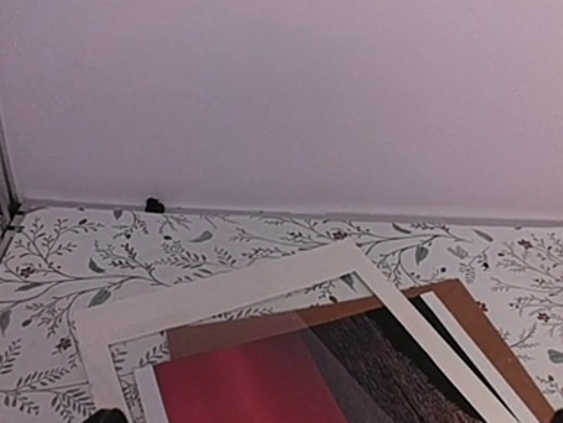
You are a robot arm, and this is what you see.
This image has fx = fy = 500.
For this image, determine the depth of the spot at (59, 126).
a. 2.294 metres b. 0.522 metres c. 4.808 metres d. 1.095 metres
b
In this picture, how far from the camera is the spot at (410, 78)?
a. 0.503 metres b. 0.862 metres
a
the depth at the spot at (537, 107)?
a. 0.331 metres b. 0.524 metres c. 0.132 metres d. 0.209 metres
b
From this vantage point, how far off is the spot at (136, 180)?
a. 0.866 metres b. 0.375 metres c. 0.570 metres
c
